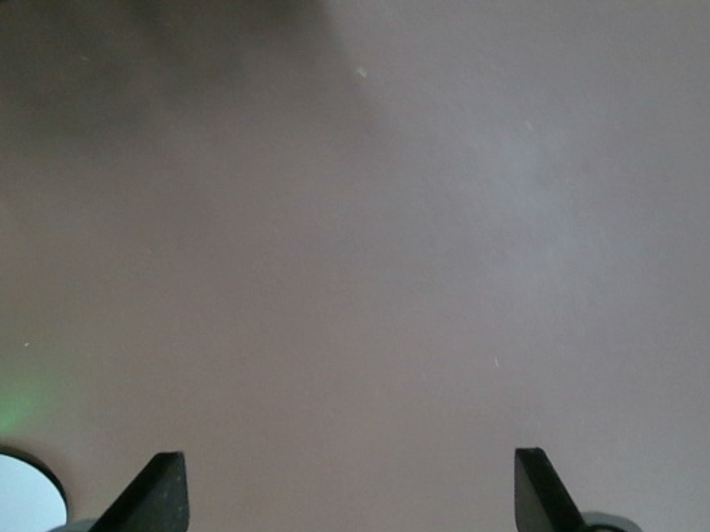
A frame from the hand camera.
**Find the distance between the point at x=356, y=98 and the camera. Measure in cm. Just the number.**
47.5

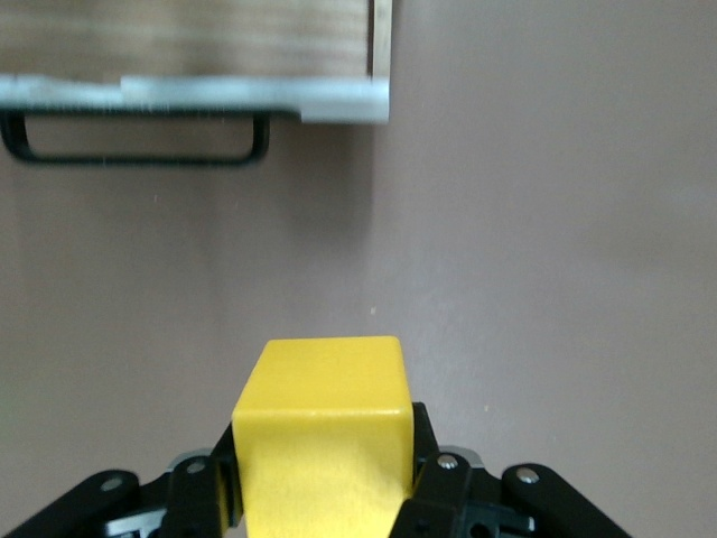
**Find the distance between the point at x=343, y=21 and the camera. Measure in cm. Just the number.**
31.0

